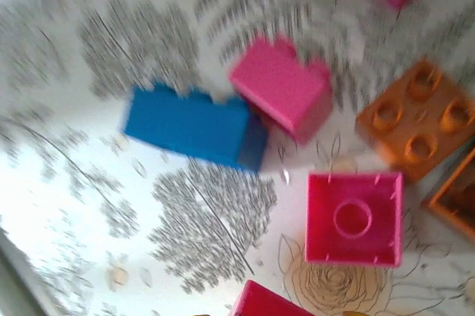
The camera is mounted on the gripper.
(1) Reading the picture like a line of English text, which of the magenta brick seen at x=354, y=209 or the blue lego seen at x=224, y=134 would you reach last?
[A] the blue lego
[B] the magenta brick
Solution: B
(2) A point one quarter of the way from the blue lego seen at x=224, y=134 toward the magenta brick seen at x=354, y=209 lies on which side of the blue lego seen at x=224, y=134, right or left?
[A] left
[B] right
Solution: B
